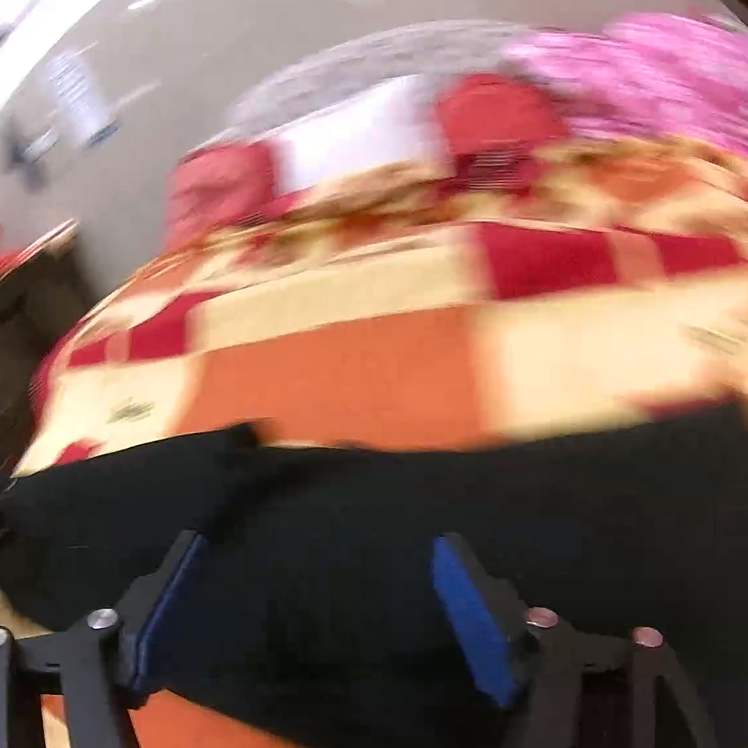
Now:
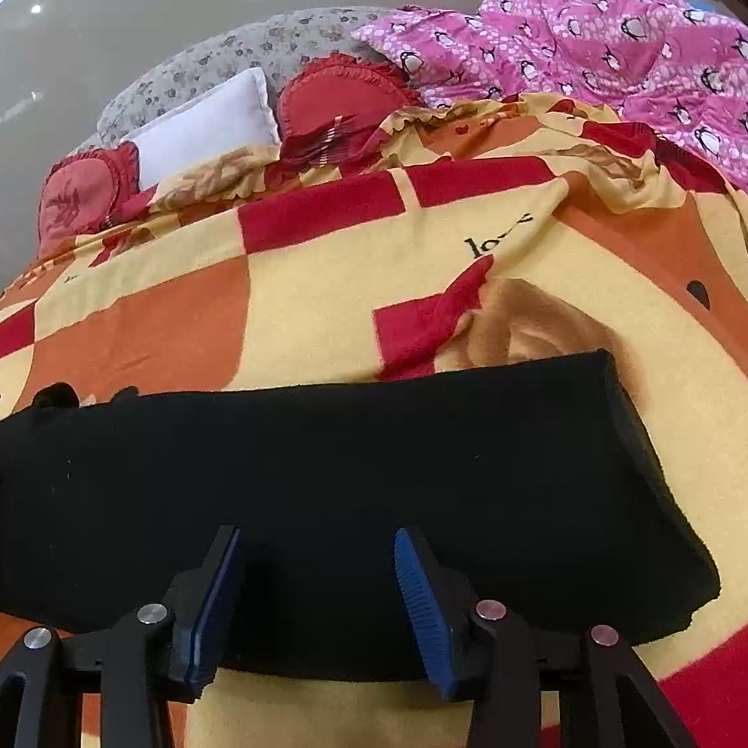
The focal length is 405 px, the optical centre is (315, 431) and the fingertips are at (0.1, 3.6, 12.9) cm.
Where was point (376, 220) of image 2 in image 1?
[602, 287]
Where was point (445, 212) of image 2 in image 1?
[677, 292]
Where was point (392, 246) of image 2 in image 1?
[627, 322]
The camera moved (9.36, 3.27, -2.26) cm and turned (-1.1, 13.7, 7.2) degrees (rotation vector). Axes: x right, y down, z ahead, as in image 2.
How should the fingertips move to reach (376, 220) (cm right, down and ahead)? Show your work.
In image 1: (602, 287)
Lens distortion: too large to triangulate
Depth by eye ≈ 26.9 cm
Right of the camera ≈ 4.5 cm
Down from the camera ≈ -15.7 cm
Offset = (right, down, depth) - fingertips = (4.5, -15.7, 26.9) - (0.1, 3.6, 12.9) = (4.4, -19.3, 14.0) cm
Would closing now pinch that exact spot? no
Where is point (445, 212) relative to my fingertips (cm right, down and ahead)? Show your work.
In image 1: (677, 292)
Lens distortion: too large to triangulate
Depth by eye ≈ 25.7 cm
Right of the camera ≈ 9.6 cm
Down from the camera ≈ -16.2 cm
Offset = (right, down, depth) - fingertips = (9.6, -16.2, 25.7) - (0.1, 3.6, 12.9) = (9.5, -19.8, 12.8) cm
Would closing now pinch that exact spot? no
